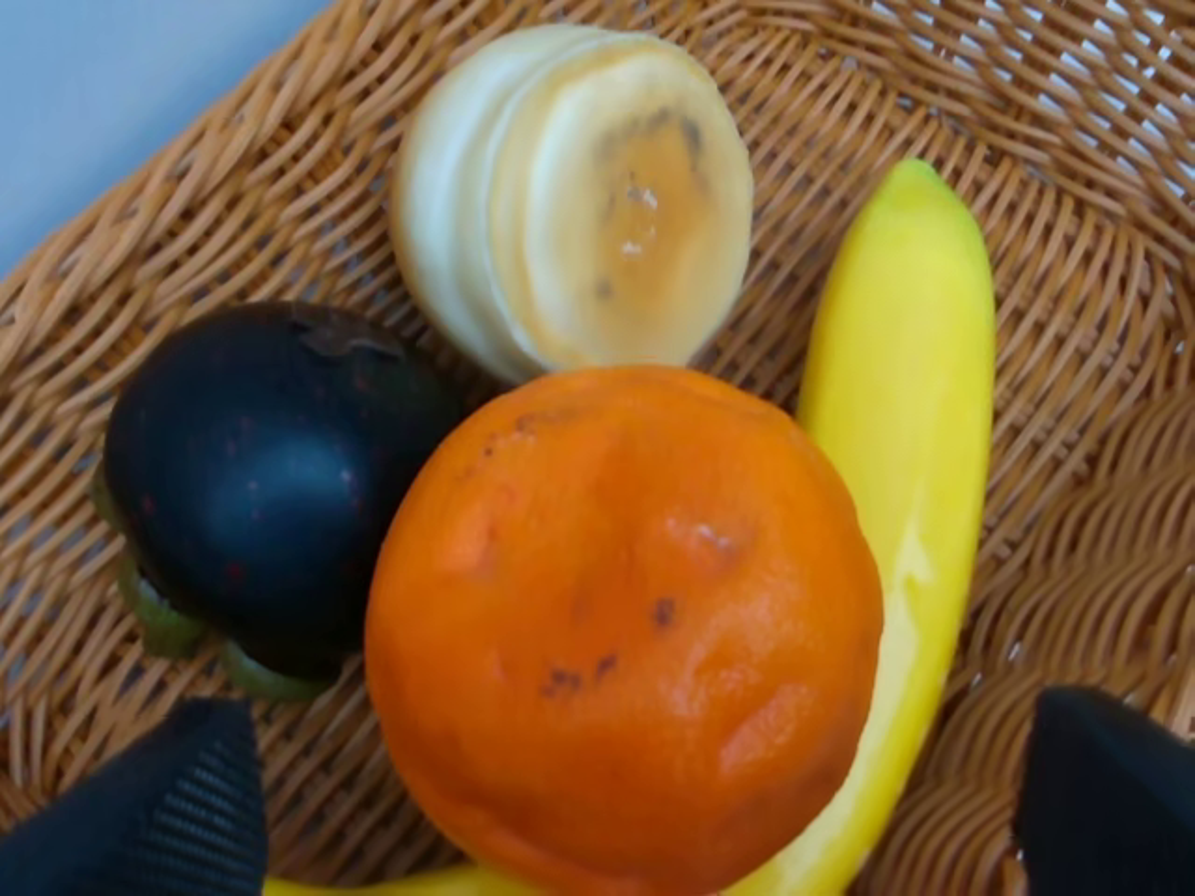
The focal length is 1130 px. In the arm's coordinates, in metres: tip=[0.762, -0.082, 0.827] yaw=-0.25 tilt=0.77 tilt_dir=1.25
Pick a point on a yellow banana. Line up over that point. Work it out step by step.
Yellow banana: pixel (899, 383)
Spot straight below the gripper: (633, 738)
Error right in the picture ~ 0.052 m
Error up in the picture ~ 0.067 m
Picture right, in the arm's axes = (cos(yaw), sin(yaw)) = (cos(-0.25), sin(-0.25)) = (0.969, -0.247)
Picture up, in the arm's axes = (-sin(yaw), cos(yaw)) = (0.247, 0.969)
Move = error right * picture right + error up * picture up = 0.052 * (0.969, -0.247) + 0.067 * (0.247, 0.969) = (0.067, 0.052) m
Goal = tip + move = (0.762, -0.082) + (0.067, 0.052) = (0.829, -0.030) m
Distance to move = sqrt(0.067**2 + 0.052**2) = 0.085 m
Lined up before moving (within 0.02 m)? 0.085 >= 0.02, so no
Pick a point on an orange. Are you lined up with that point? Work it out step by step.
Orange: pixel (624, 626)
Spot straight below the gripper: (633, 738)
Error right in the picture ~ -0.001 m
Error up in the picture ~ 0.013 m
Picture right, in the arm's axes = (cos(yaw), sin(yaw)) = (cos(-0.25), sin(-0.25)) = (0.969, -0.247)
Picture up, in the arm's axes = (-sin(yaw), cos(yaw)) = (0.247, 0.969)
Move = error right * picture right + error up * picture up = -0.001 * (0.969, -0.247) + 0.013 * (0.247, 0.969) = (0.002, 0.013) m
Goal = tip + move = (0.762, -0.082) + (0.002, 0.013) = (0.764, -0.069) m
Distance to move = sqrt(0.002**2 + 0.013**2) = 0.013 m
Lined up (within 0.02 m)? 0.013 < 0.02, so yes
